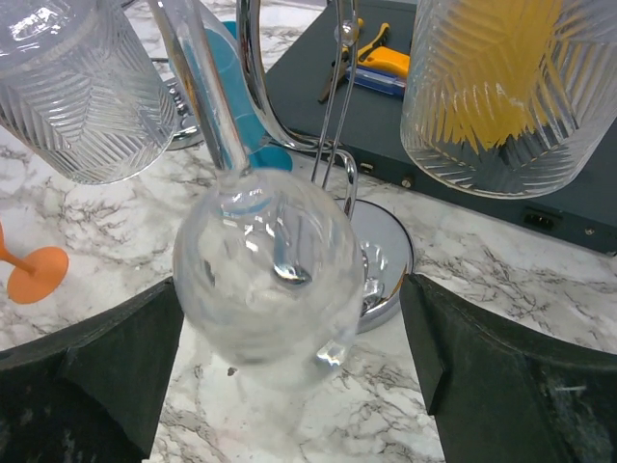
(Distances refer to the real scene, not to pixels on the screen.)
The estimated distance from the point at (x=266, y=393) to the point at (x=587, y=257) is 324 millimetres.
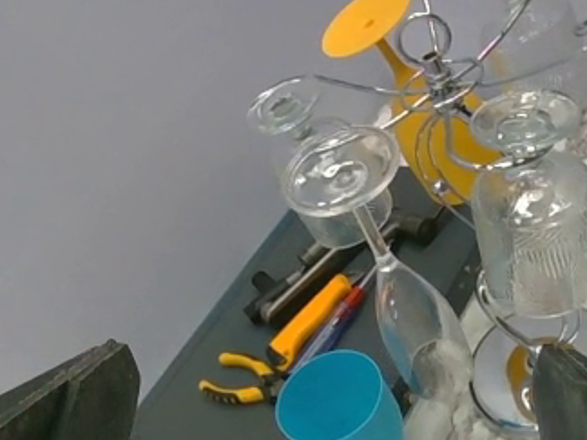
The estimated distance from the point at (x=441, y=109) to the point at (x=13, y=286) is 484 millimetres.
